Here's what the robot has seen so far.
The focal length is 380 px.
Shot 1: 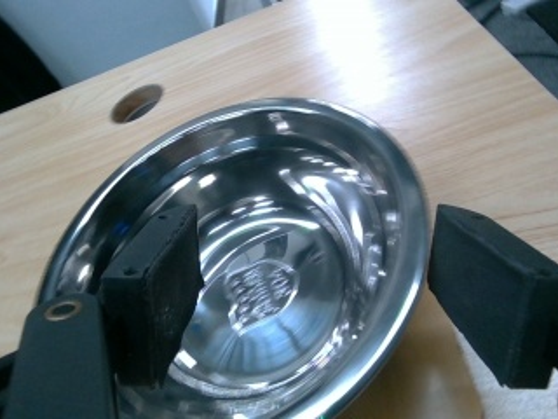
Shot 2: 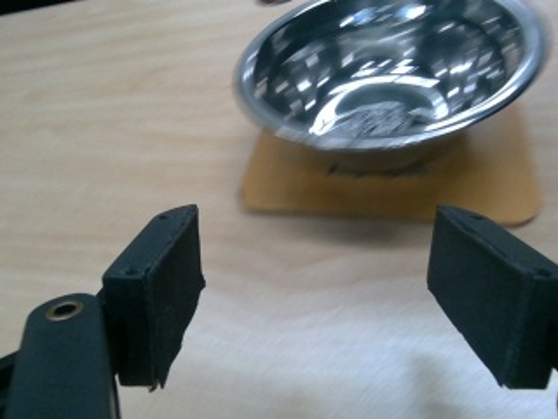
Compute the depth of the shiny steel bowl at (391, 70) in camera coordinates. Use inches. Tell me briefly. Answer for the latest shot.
Around 8.4 inches.
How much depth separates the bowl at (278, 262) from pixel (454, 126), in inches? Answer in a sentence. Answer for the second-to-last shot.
Depth difference is 1.0 inches.
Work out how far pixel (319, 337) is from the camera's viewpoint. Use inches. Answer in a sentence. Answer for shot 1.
Pixel (319, 337) sits about 5.0 inches away.
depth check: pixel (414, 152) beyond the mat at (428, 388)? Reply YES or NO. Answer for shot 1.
YES
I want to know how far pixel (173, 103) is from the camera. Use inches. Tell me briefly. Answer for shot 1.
Roughly 11.5 inches from the viewpoint.
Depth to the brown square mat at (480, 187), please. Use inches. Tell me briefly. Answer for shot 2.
6.8 inches, roughly.
